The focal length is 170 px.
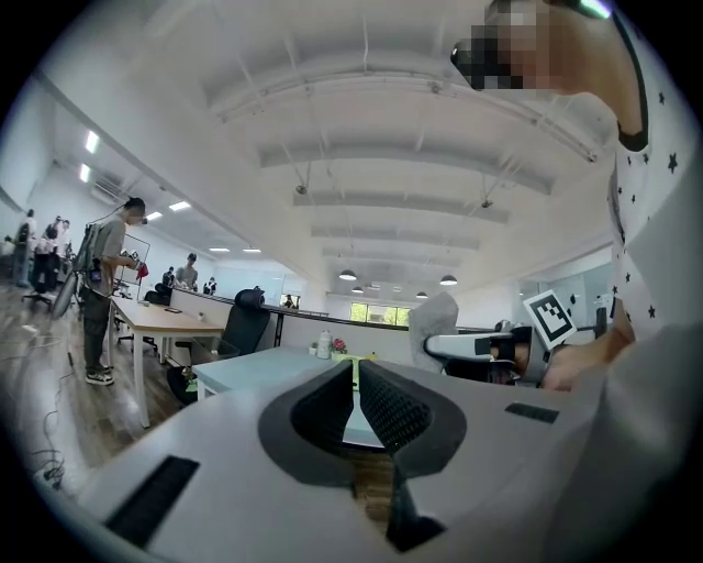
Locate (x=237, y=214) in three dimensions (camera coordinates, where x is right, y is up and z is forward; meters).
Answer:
(-1.901, 1.094, 2.371)

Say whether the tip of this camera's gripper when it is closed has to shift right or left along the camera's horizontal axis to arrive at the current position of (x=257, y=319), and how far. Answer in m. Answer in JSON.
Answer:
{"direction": "left", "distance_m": 0.717}

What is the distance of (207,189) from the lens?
1695 millimetres

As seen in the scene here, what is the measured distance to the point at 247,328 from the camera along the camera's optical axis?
1127 mm

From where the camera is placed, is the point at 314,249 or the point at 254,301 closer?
the point at 254,301

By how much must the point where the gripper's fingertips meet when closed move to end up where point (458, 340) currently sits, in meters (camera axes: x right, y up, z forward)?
(0.117, -0.017, 0.057)

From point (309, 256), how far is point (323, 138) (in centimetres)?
363.7

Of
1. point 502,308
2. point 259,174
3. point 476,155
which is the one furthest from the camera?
point 502,308

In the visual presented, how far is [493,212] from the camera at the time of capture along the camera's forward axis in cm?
303.7

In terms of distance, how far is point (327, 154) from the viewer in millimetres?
2348

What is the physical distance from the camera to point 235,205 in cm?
227.0

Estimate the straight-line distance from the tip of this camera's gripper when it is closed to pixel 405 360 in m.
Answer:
1.170

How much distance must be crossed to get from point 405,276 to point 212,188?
20.670 feet

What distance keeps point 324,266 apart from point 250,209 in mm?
4204

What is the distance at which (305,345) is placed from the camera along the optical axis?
3.917 ft

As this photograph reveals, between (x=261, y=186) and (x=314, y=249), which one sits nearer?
(x=261, y=186)

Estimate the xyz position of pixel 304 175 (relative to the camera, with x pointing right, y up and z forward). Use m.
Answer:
(-0.876, 1.988, 2.789)

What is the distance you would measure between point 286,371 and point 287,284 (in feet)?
17.427

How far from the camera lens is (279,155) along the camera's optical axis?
2415 mm

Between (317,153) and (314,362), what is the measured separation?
296.7cm

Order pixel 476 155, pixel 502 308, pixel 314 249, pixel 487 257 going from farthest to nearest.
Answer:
pixel 314 249 > pixel 487 257 > pixel 502 308 > pixel 476 155

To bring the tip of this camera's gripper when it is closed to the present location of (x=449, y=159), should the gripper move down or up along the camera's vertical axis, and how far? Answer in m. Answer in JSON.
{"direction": "up", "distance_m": 1.936}

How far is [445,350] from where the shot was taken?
17.3cm

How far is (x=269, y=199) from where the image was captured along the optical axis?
306.1 cm

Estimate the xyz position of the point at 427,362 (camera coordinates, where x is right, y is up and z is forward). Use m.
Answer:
(0.100, -0.107, 0.192)

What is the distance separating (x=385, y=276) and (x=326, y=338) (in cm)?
578.0

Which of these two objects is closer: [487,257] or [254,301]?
[254,301]
